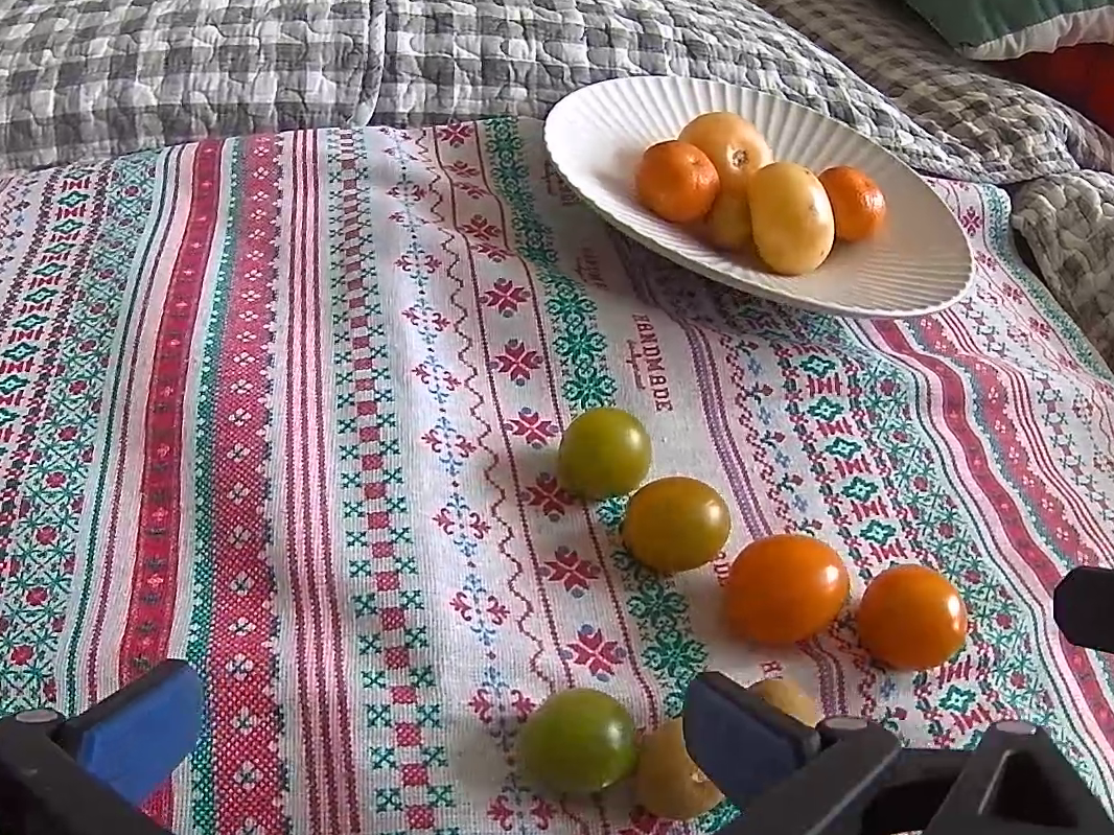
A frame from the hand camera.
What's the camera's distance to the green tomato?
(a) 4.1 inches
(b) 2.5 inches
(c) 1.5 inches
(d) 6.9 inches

(d) 6.9 inches

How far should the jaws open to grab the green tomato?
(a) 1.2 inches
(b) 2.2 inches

(a) 1.2 inches

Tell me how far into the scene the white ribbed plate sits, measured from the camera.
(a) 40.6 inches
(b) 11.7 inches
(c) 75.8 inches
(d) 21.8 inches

(b) 11.7 inches

